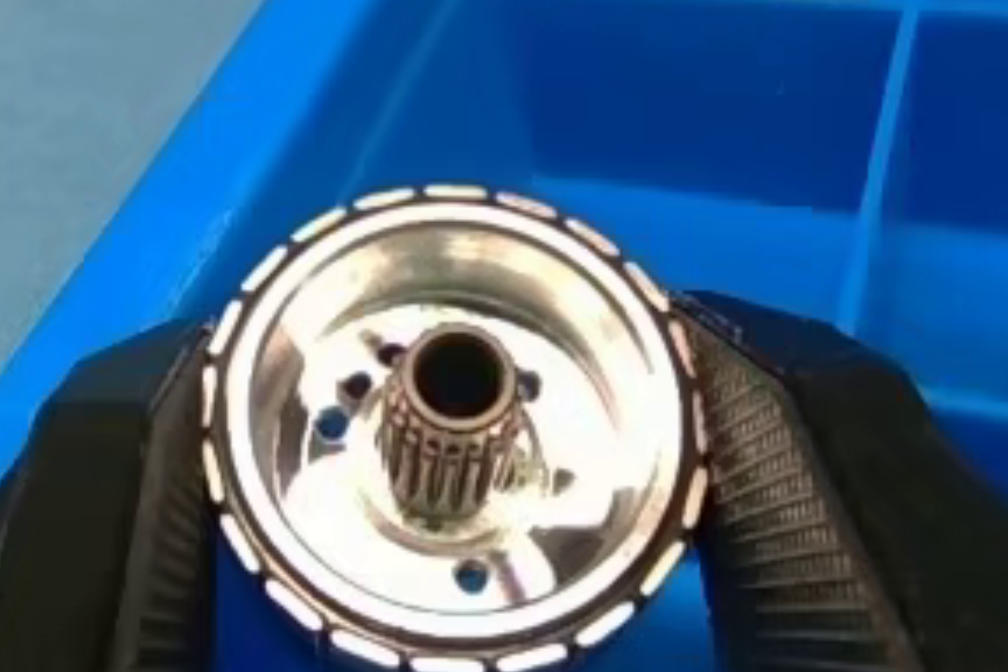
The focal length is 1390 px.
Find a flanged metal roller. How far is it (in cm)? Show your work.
Pixel: (453, 411)
Endpoints: (271, 253), (632, 615)
Size in pixels = √((632 - 271)² + (615 - 253)²) = 511 px
True size ≈ 3.5 cm
Distance = focal length × true size / size in pixels = 1390 × 3.5 / 511 = 9.5 cm
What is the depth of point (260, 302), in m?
0.100
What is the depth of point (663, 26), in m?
0.177
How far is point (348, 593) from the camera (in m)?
0.087
